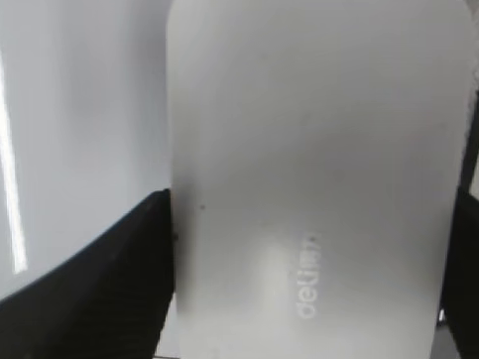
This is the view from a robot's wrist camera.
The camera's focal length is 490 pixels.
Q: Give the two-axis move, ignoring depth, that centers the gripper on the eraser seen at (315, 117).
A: I'd say 0.2 centimetres to the right and 3.4 centimetres up.
